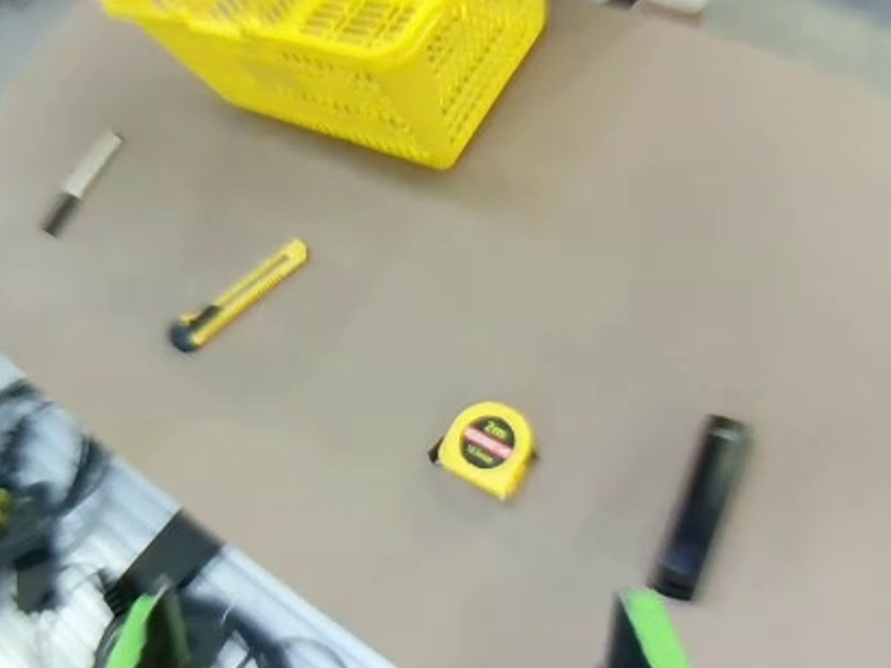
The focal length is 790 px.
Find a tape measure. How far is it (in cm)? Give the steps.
Pixel: (488, 443)
Edge pixels: (452, 424), (527, 465)
Apparent size = sqrt((527 - 452)**2 + (465 - 424)**2) = 85 px
Physical size ~ 6.0 cm
Depth = focal length * physical size / apparent size = 790 * 6.0 / 85 = 55.8 cm
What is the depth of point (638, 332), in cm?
55.5
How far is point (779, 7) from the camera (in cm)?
168.1
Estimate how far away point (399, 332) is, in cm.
62.0
